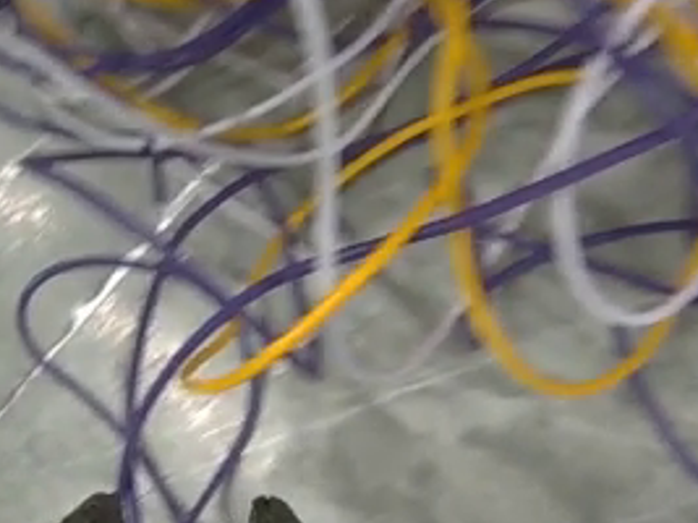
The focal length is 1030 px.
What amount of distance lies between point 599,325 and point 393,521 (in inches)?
2.03

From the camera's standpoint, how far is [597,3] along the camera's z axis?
192mm

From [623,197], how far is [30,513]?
133 mm

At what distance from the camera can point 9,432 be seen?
0.694 feet

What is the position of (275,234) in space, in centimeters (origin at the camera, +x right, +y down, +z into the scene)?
(-1.5, -0.5, 20.2)

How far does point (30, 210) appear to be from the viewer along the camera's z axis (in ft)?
0.704

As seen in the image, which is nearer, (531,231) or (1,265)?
(531,231)

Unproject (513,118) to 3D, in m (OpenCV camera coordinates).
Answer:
(0.029, -0.025, 0.194)

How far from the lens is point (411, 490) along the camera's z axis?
192 millimetres

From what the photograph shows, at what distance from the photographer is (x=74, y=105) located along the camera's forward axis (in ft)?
0.703

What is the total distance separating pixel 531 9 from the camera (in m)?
0.195

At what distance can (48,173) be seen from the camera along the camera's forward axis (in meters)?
0.215

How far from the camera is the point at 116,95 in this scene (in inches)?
8.31

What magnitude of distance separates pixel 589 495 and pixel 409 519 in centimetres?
3.2

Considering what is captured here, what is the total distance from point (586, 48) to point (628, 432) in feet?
0.222

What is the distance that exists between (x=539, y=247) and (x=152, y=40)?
87 millimetres

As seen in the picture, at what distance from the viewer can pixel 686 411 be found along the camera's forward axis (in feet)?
0.600

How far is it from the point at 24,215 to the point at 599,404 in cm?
12.2

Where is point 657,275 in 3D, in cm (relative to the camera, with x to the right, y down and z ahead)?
(5.3, 0.3, 18.6)
